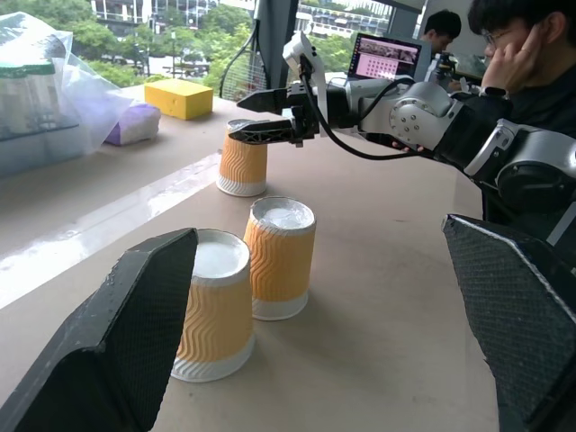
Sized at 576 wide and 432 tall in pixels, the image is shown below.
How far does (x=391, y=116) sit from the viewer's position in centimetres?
37.6

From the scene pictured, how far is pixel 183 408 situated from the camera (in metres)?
0.222

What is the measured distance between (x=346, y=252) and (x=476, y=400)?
183mm

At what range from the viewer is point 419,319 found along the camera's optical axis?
323mm

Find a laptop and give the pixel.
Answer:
(389, 56)

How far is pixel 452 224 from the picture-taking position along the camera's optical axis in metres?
0.098

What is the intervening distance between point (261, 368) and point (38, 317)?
16.9 centimetres

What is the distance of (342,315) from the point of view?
0.314 meters

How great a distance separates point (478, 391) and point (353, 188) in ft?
1.063

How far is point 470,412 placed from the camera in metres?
0.250

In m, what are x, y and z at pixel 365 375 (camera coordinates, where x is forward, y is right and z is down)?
(0.265, 0.059, 0.119)

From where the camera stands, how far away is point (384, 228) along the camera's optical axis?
451 mm

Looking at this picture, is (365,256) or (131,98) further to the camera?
(131,98)

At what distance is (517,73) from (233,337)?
35.68 inches

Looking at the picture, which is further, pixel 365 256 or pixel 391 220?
pixel 391 220

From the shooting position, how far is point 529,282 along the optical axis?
0.066 metres

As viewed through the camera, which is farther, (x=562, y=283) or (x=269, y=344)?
(x=269, y=344)

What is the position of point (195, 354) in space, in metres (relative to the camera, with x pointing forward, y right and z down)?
(0.233, -0.060, 0.090)
